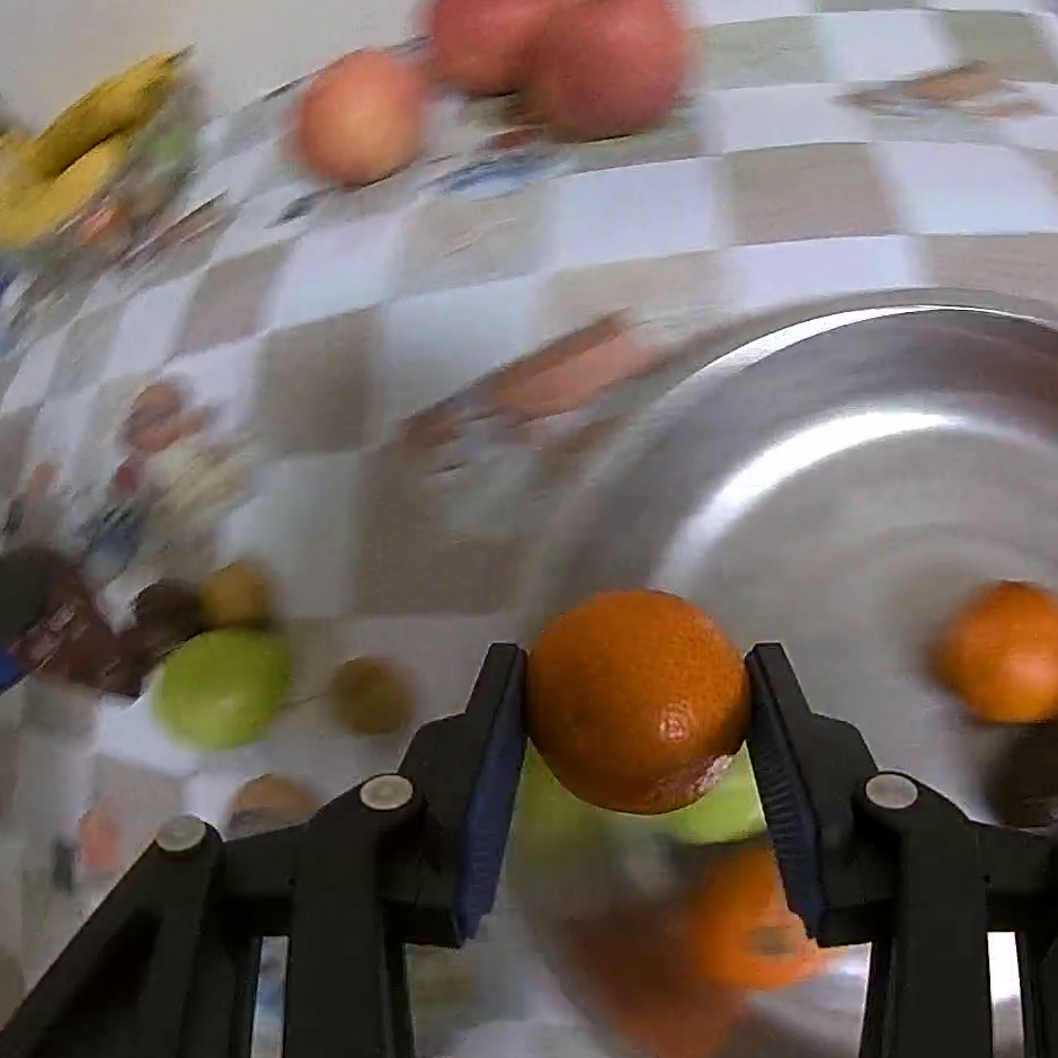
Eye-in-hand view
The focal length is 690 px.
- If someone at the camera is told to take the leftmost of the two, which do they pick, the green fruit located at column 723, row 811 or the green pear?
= the green pear
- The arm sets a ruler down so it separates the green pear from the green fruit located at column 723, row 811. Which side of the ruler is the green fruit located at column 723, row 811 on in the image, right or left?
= right
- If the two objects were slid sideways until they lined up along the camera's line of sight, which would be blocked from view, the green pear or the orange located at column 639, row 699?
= the green pear
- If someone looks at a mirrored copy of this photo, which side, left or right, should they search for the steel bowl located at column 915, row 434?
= left
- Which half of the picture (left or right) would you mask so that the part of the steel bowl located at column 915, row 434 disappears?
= right
